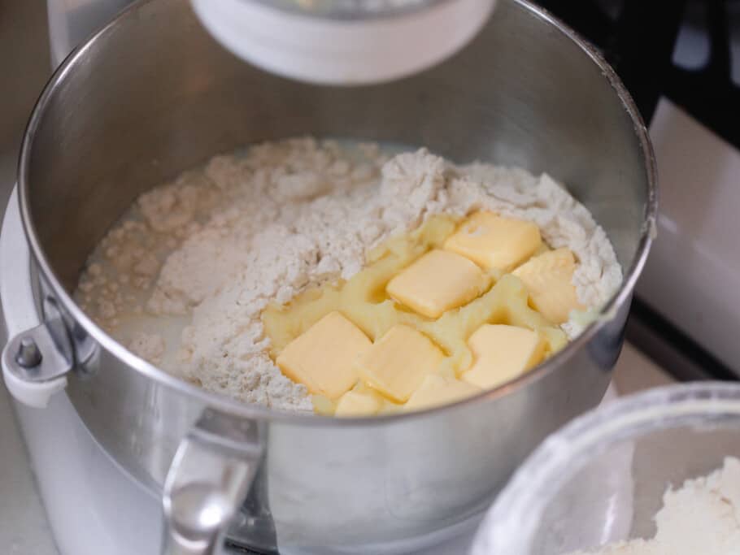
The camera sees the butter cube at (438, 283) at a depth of 56.4 centimeters.
